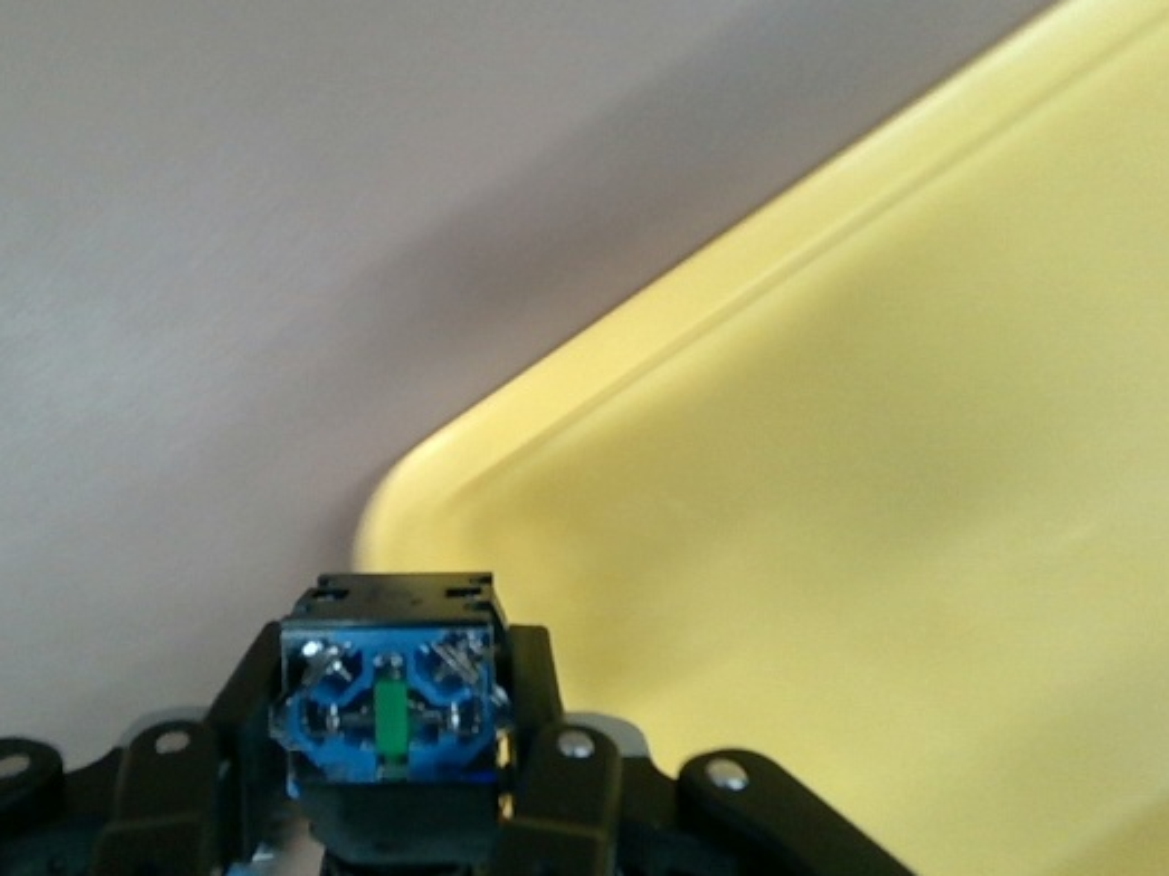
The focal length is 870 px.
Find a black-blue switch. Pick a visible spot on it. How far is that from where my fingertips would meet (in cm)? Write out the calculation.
Where the fingertips would meet: pixel (409, 675), depth: about 16.4 cm
Black-blue switch: pixel (390, 705), depth: about 12.3 cm
Forward = object depth - fingertip depth = 12.3 - 16.4 = -4.1 cm
Right of the fingertips: about 0.0 cm
Down from the fingertips: about -1.1 cm
Straight-line distance = sqrt(forward^2 + right^2 + down^2) = sqrt((-4.1)^2 + 0.0^2 + (-1.1)^2) = 4.2 cm
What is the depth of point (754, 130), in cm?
22.6
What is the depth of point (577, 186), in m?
0.23
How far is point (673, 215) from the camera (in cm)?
22.8
